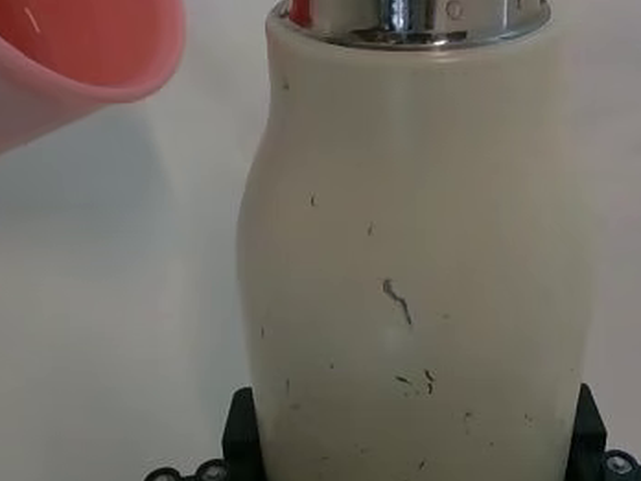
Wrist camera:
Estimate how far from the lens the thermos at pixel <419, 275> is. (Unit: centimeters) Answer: Roughly 11.1 cm from the viewpoint.
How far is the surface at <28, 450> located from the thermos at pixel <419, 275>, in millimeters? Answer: Around 128 mm, point to point.
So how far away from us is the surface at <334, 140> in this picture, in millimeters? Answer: Depth: 108 mm.
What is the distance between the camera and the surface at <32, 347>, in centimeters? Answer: It's 20.3 cm away.
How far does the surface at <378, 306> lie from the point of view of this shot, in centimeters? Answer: The depth is 11.5 cm.
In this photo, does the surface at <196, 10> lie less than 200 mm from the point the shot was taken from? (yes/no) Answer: no
